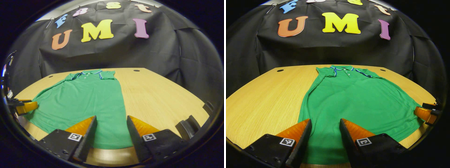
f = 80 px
For my depth test, please say which of the spot at pixel (380,130) and the spot at pixel (376,53) is the farther object. The spot at pixel (376,53).
What depth does the camera see the shirt seen at (354,100) at? 0.202m.
Range to the spot at pixel (279,125)? 0.095m.
